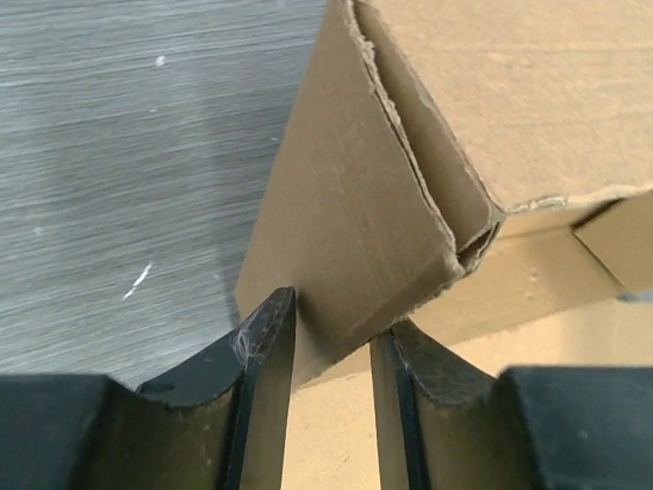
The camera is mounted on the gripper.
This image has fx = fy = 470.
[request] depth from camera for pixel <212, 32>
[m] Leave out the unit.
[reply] 0.269
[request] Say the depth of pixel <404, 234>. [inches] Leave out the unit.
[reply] 3.6
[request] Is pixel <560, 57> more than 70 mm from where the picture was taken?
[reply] yes
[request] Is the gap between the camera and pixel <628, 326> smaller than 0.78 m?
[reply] yes
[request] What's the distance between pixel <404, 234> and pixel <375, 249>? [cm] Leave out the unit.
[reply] 1.2
